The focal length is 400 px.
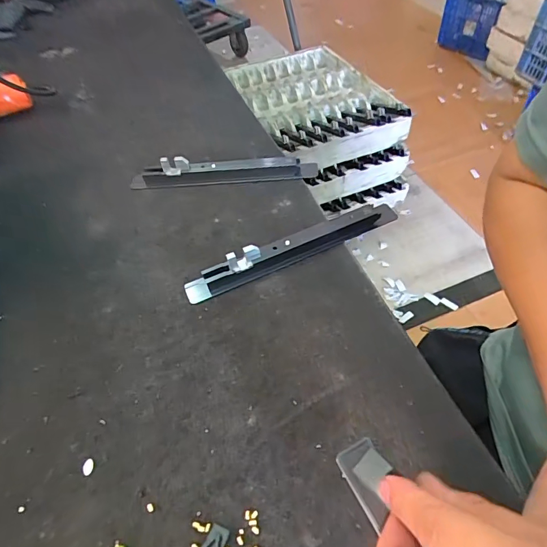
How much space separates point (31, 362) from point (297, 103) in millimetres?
1028

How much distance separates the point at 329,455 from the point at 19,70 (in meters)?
0.75

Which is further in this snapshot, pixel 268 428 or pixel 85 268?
pixel 85 268

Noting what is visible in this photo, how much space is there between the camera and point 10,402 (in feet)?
1.01

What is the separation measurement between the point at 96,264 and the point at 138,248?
0.04m

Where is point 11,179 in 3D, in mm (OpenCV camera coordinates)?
(-311, -111, 474)

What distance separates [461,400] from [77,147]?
541 millimetres

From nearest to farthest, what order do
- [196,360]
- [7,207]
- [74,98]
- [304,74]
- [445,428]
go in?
[445,428], [196,360], [7,207], [74,98], [304,74]

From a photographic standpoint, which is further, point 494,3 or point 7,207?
point 494,3

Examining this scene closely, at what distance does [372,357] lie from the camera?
30.3 cm

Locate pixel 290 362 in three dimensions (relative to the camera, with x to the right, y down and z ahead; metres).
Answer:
(0.013, 0.068, 0.308)

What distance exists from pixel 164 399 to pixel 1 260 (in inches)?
9.34

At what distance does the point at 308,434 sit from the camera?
275 millimetres

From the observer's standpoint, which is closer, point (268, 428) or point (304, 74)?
point (268, 428)

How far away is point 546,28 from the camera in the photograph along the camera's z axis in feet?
4.13

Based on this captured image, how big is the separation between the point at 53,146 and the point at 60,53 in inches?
10.23

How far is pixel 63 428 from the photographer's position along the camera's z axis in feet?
0.96

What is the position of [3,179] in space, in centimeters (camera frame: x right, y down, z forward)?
(-32.0, -11.2, 47.5)

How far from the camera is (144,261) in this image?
1.262 ft

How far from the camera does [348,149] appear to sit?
101.2cm

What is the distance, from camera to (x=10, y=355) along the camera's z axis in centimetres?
33.0

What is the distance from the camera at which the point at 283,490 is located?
0.839ft

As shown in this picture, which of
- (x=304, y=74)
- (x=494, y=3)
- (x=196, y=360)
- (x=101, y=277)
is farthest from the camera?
(x=494, y=3)
